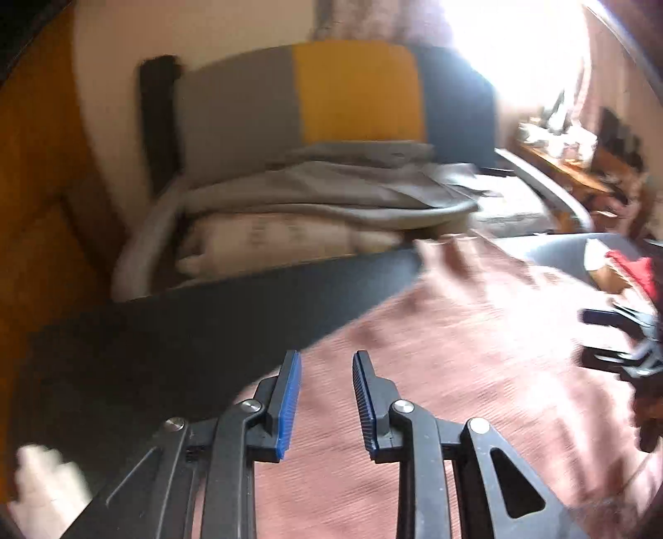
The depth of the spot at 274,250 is forty-nine centimetres.
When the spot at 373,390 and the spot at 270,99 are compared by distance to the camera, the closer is the spot at 373,390.
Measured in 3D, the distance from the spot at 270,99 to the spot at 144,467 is seventy-seven centimetres.
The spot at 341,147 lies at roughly sixty-two centimetres from the camera.
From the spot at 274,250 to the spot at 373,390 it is forty-four centimetres.
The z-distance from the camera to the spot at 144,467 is four centimetres.
